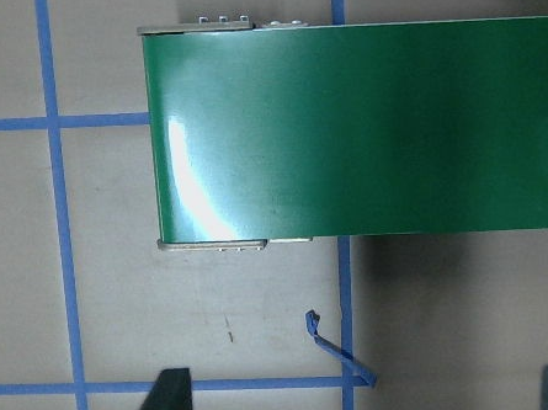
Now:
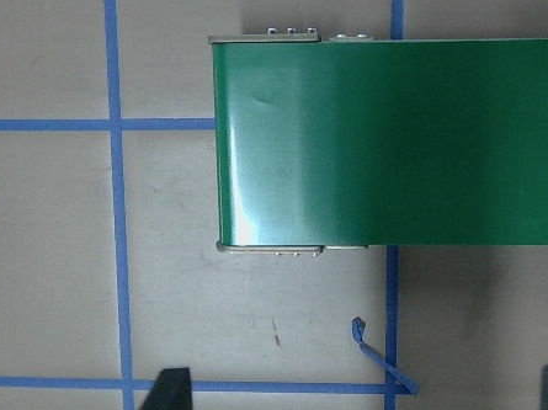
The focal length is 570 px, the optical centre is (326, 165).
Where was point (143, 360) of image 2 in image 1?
[95, 362]
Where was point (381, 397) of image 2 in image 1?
[339, 389]
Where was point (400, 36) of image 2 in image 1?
[342, 21]
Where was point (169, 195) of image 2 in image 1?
[112, 193]
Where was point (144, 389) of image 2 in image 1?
[97, 392]
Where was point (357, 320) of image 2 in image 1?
[311, 313]
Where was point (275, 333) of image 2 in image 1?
[228, 329]
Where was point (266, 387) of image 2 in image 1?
[222, 384]
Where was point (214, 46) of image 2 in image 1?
[144, 37]
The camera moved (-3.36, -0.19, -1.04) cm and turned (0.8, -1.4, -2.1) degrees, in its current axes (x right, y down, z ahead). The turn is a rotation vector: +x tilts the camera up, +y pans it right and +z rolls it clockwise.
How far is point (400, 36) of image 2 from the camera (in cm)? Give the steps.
Match in image 1: (342, 21)
Lens distortion: small
Without the rotation = (342, 21) rotated by (-0.8, 1.4, 2.1) degrees = (361, 30)
Shift in x = 361 − 400 = -39 px
Pixels from centre = 361 − 326 = 35 px
Depth = (focal length × move right − pixels from centre × move ahead) ÷ shift = (570 × (-3.36) − 35 × (-1.04)) ÷ (-39) = (-1915.2 − (-36.4)) ÷ (-39) = -1878.8 ÷ (-39) = 48.2 cm
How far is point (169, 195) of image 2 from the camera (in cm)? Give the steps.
Match in image 1: (112, 193)
Lens distortion: small
Without the rotation = (112, 193) rotated by (-0.8, 1.4, 2.1) degrees = (127, 193)
Shift in x = 127 − 169 = -42 px
Pixels from centre = 127 − 326 = -199 px
Depth = (focal length × move right − pixels from centre × move ahead) ÷ shift = (570 × (-3.36) − (-199) × (-1.04)) ÷ (-42) = (-1915.2 − 206.96) ÷ (-42) = -2122.16 ÷ (-42) = 50.5 cm
